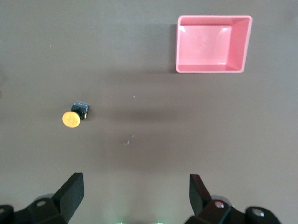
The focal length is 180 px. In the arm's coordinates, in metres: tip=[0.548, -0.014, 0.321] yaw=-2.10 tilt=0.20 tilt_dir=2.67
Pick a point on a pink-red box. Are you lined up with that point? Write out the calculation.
Pink-red box: pixel (211, 44)
Where the gripper would land: (142, 96)
Error right in the picture ~ 0.169 m
Error up in the picture ~ 0.125 m
Picture right, in the arm's axes = (cos(yaw), sin(yaw)) = (cos(-2.10), sin(-2.10)) = (-0.505, -0.863)
Picture up, in the arm's axes = (-sin(yaw), cos(yaw)) = (0.863, -0.505)
Move = error right * picture right + error up * picture up = 0.169 * (-0.505, -0.863) + 0.125 * (0.863, -0.505) = (0.023, -0.209) m
New position = tip + move = (0.548, -0.014) + (0.023, -0.209) = (0.571, -0.223) m
Length of the move = sqrt(0.023**2 + (-0.209)**2) = 0.210 m
Lined up (within 0.02 m)? 0.210 >= 0.02, so no
